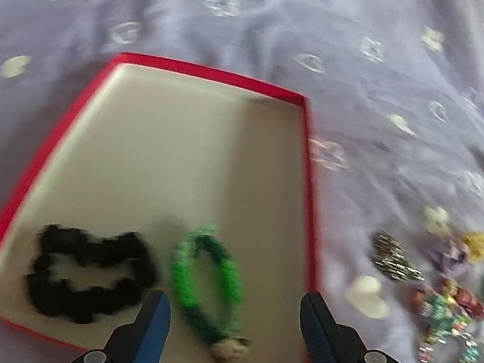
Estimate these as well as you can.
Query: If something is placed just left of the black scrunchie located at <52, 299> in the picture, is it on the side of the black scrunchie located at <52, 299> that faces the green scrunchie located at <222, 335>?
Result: no
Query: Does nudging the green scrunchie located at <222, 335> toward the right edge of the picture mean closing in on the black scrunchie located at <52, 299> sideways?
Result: no
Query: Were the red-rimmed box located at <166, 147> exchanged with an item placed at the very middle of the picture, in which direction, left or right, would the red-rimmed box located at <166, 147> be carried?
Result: right
